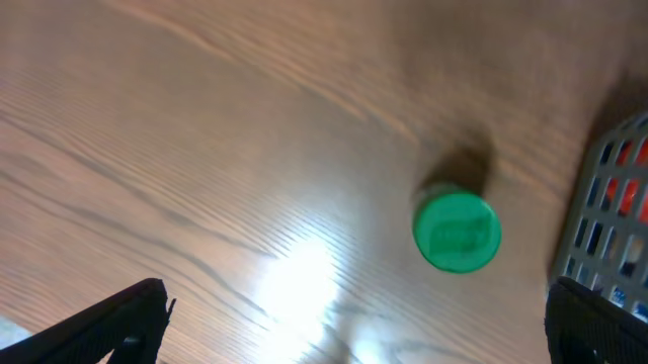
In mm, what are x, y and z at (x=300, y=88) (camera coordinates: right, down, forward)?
(-28, -101, 353)

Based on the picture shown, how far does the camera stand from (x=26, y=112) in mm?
414

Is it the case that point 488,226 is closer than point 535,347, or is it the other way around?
point 488,226

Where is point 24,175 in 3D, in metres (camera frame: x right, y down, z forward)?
(-0.394, -0.009, 0.425)

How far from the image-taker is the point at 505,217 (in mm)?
330

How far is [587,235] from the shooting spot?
262 millimetres

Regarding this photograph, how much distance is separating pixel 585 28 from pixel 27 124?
637 millimetres

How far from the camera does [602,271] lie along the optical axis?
0.761 ft

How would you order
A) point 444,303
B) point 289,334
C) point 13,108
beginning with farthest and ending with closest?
point 13,108
point 289,334
point 444,303

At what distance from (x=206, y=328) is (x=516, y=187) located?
38.9 cm

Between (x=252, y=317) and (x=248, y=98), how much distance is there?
256mm

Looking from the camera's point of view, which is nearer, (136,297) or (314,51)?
(136,297)

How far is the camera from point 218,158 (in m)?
0.377

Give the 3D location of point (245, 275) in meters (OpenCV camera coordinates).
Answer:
(-0.095, 0.110, 0.386)

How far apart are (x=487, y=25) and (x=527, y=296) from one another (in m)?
0.275

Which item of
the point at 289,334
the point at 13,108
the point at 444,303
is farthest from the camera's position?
the point at 13,108

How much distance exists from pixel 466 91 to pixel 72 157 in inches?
18.52

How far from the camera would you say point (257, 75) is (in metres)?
0.359

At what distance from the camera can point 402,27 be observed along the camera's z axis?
329 millimetres

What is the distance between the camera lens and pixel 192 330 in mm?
407

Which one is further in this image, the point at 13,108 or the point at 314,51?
the point at 13,108

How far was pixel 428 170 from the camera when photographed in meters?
0.339

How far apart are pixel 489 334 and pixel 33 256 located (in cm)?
57.7
